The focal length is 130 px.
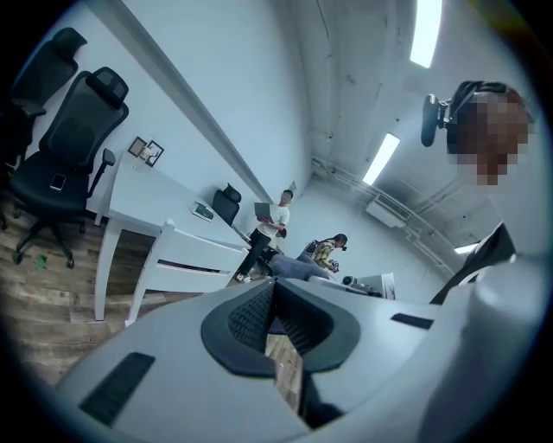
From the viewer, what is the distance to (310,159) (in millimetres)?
3054

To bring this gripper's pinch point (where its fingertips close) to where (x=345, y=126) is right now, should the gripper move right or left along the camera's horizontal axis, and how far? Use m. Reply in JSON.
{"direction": "right", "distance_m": 1.309}

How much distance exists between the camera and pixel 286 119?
67.20 inches

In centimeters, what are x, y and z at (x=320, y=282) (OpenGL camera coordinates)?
(6.2, -8.6, -16.1)

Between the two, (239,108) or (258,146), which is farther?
(258,146)

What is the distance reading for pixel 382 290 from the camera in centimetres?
15.5

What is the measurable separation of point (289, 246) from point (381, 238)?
8.092ft

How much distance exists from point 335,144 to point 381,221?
2.26 metres

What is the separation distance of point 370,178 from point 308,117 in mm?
1626

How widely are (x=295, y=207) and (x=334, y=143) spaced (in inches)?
75.83

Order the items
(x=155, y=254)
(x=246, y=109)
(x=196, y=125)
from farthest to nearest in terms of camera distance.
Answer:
(x=246, y=109)
(x=196, y=125)
(x=155, y=254)

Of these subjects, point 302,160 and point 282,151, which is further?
point 302,160

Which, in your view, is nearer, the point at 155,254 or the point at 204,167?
the point at 155,254

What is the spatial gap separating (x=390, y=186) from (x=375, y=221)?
103.8 centimetres

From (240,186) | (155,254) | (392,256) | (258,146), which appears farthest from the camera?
(392,256)

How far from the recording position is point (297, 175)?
9.849 ft

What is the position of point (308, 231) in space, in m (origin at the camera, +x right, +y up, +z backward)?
(0.904, -0.329, -3.405)

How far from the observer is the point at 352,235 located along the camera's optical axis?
10.081 feet

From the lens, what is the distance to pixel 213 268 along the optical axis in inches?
17.63

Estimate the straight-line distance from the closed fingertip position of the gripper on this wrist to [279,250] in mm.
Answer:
3335

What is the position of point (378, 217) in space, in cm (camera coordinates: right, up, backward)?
(266.5, 3.8, -286.8)

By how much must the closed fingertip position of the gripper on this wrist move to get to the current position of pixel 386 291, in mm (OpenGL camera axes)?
(170, -62, -45)

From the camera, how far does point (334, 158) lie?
286.9cm

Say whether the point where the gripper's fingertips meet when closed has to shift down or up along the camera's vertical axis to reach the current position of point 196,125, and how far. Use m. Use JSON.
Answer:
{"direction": "up", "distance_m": 0.981}

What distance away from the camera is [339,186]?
344.2 cm

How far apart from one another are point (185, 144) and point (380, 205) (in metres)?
3.66

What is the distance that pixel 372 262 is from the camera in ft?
9.07
